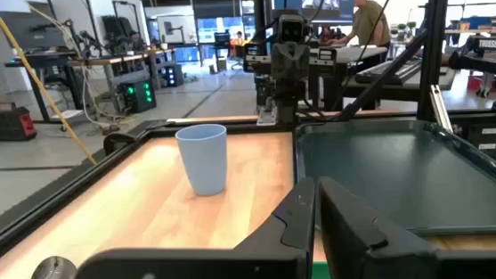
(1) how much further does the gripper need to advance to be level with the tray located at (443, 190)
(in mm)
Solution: 308 millimeters.
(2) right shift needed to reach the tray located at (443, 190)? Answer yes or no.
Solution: yes
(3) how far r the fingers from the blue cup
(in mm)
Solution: About 376 millimeters from the blue cup.
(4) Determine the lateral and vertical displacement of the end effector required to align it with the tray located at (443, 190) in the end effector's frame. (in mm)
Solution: Shift 238 millimeters to the right and 169 millimeters down.
